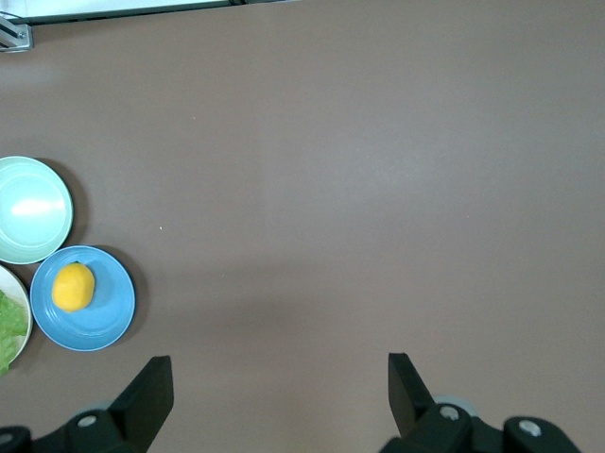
Operator: Which is wider when you consider the real objects, the blue plate at x=87, y=329 or the lemon at x=74, y=280?
Robot: The blue plate
Operator: Which way does the lemon at x=74, y=280 need to move, left or right, to be horizontally centred in the photo?
Robot: Right
